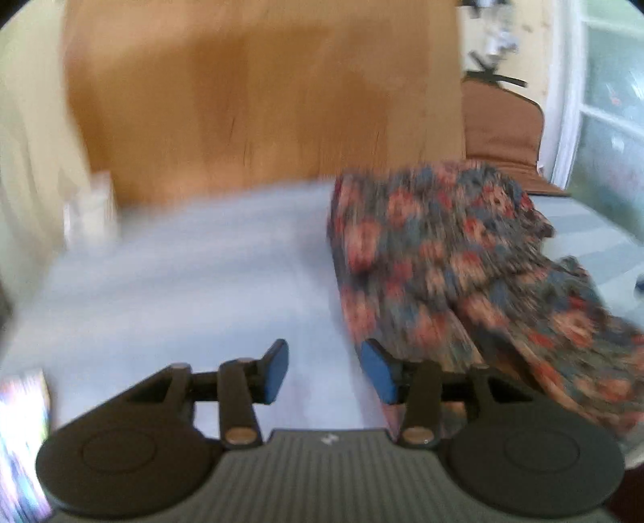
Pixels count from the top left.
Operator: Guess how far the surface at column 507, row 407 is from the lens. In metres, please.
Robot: I'd say 0.063 metres.
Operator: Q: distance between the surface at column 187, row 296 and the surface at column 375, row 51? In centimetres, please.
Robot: 52.2 centimetres
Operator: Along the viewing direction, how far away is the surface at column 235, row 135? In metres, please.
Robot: Close to 0.478 metres.
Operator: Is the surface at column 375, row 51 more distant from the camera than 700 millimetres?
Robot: no
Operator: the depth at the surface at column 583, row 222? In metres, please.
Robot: About 0.411 metres from the camera.
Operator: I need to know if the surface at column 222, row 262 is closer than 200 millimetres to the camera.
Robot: no
